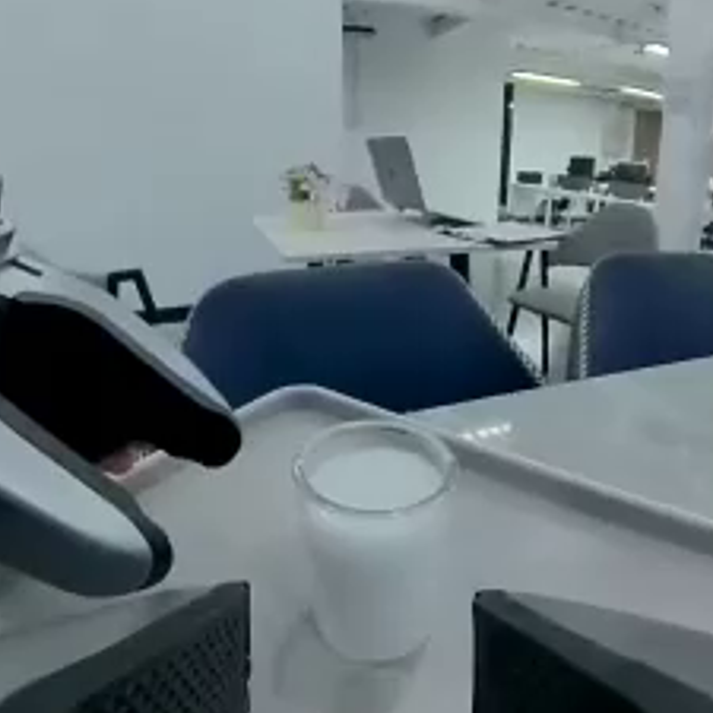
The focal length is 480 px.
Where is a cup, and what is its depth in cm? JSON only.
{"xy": [372, 533], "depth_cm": 14.7}
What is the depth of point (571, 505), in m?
0.242
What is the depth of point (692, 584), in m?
0.189
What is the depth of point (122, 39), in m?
2.047
